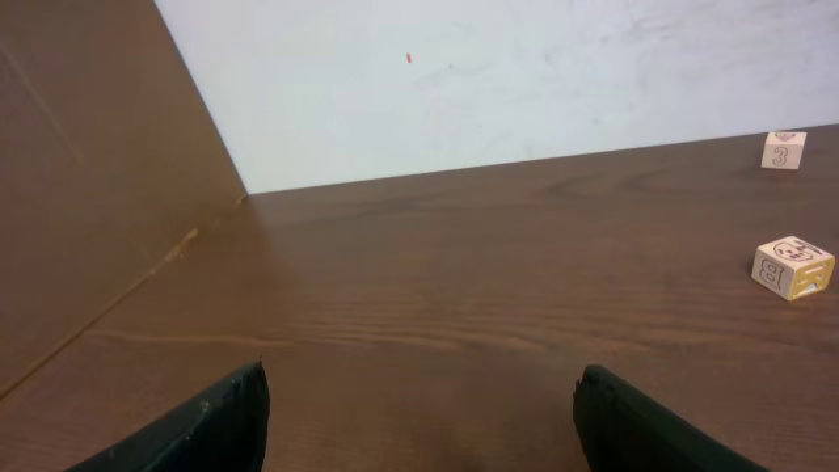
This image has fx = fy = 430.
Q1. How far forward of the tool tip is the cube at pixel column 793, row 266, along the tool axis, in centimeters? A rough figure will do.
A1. About 17 cm.

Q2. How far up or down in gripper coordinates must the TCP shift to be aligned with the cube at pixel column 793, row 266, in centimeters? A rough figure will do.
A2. Move 7 cm down.

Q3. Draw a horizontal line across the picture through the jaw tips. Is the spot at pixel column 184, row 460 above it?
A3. No.

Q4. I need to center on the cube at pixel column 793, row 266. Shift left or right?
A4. Pretty sure it's right.

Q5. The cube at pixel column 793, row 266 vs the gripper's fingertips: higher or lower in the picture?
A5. The cube at pixel column 793, row 266 is higher in the picture.

